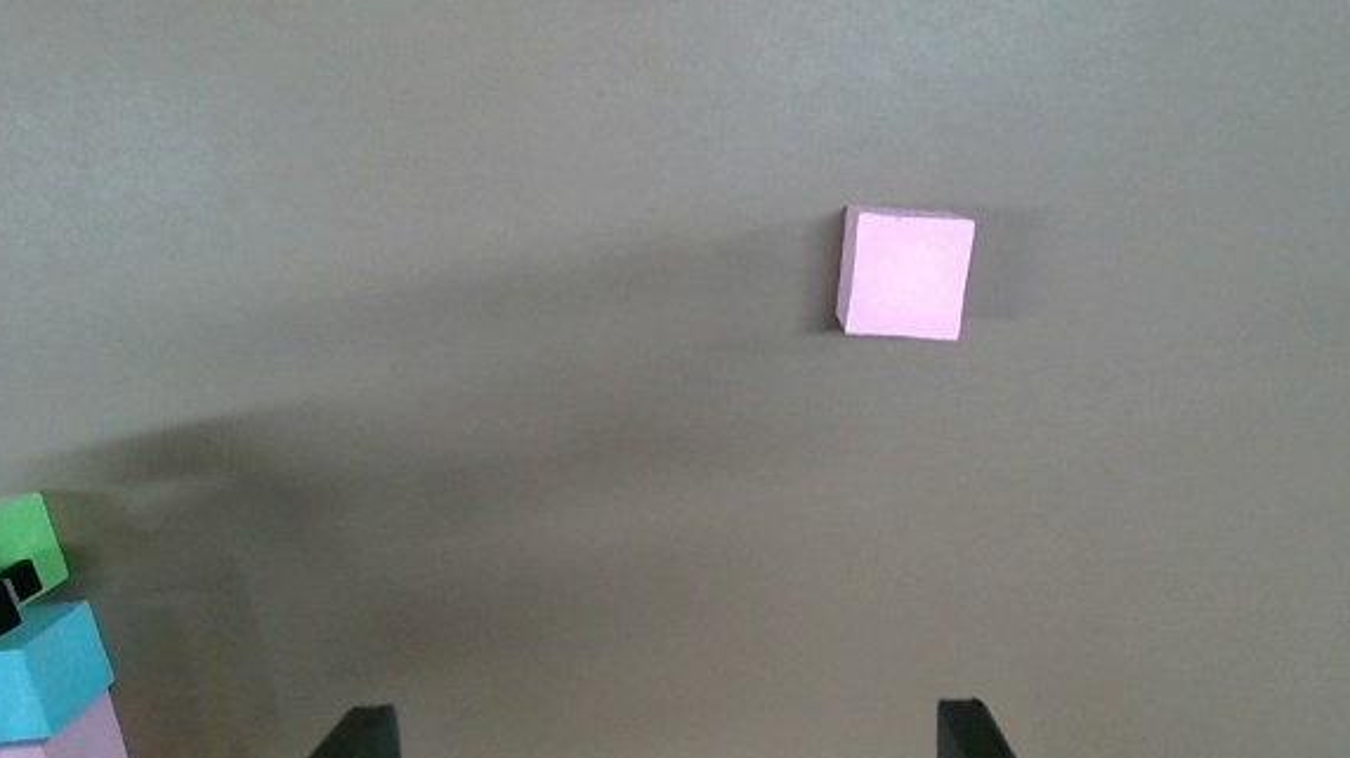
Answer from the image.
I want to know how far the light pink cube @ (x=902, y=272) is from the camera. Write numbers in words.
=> Four hundred sixty-five millimetres
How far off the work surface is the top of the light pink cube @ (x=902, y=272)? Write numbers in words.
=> Sixty millimetres
